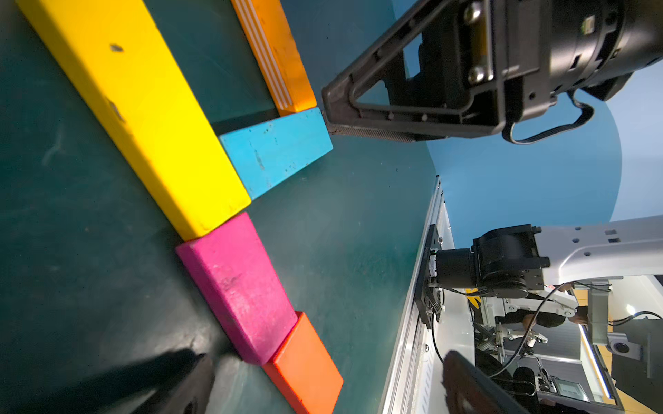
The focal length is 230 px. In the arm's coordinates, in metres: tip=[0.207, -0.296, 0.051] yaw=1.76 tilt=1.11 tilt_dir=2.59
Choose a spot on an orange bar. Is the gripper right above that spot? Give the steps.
Orange bar: at (302, 371)
Where the gripper would land: (281, 342)
Error right in the picture ≈ 0.015 m
Error up in the picture ≈ -0.016 m
Picture right, in the arm's axes = (cos(yaw), sin(yaw)) = (cos(1.76), sin(1.76)) = (-0.188, 0.982)
Picture up, in the arm's axes = (-sin(yaw), cos(yaw)) = (-0.982, -0.188)
Move = error right · picture right + error up · picture up = 0.015 · (-0.188, 0.982) + (-0.016) · (-0.982, -0.188) = (0.013, 0.018) m
Target = tip + move = (0.207, -0.296) + (0.013, 0.018) = (0.220, -0.278) m
Length of the move = √(0.013² + 0.018²) = 0.022 m
Lined up (within 0.02 m)? 0.022 ≥ 0.02, so no
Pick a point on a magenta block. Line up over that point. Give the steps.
Magenta block: at (226, 259)
Where the gripper would land: (281, 342)
Error right in the picture ≈ -0.033 m
Error up in the picture ≈ 0.034 m
Picture right, in the arm's axes = (cos(yaw), sin(yaw)) = (cos(1.76), sin(1.76)) = (-0.188, 0.982)
Picture up, in the arm's axes = (-sin(yaw), cos(yaw)) = (-0.982, -0.188)
Move = error right · picture right + error up · picture up = -0.033 · (-0.188, 0.982) + 0.034 · (-0.982, -0.188) = (-0.027, -0.039) m
Target = tip + move = (0.207, -0.296) + (-0.027, -0.039) = (0.180, -0.335) m
Length of the move = √((-0.027)² + (-0.039)²) = 0.047 m
Already lined up (within 0.02 m)? 0.047 ≥ 0.02, so no
